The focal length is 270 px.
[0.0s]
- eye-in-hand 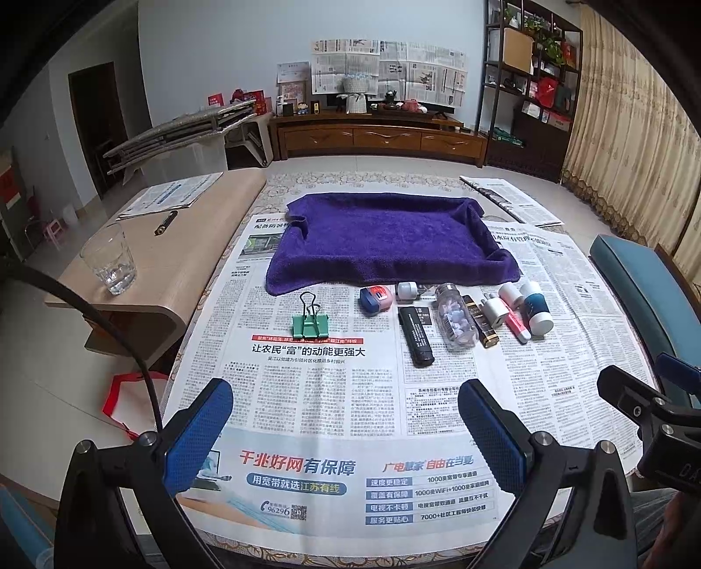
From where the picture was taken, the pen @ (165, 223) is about 0.426 meters away.
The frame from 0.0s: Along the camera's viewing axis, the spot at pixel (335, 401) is 0.263 meters out.
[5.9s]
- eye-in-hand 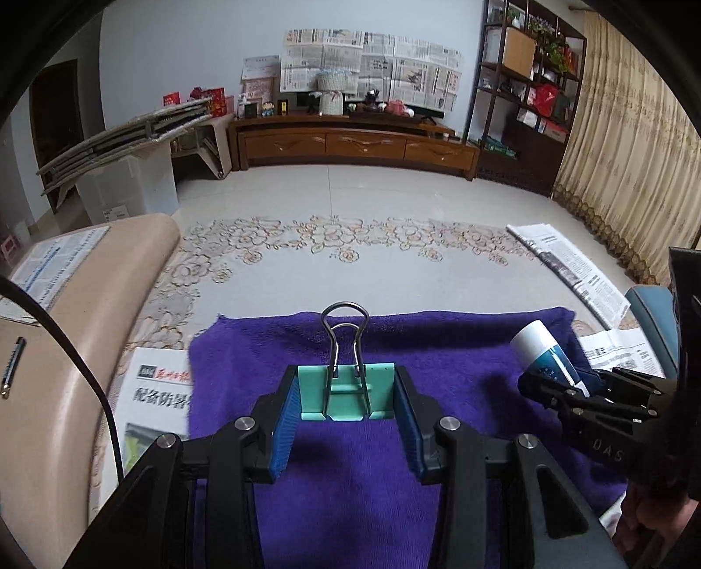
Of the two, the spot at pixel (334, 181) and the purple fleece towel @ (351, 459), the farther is the spot at pixel (334, 181).
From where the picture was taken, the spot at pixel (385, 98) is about 1.494 meters away.
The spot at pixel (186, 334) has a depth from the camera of 0.226 meters.
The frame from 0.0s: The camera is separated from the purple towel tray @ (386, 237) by 0.446 meters.
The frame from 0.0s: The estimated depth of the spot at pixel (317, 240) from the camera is 0.442 meters.
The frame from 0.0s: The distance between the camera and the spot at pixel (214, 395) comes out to 0.091 meters.
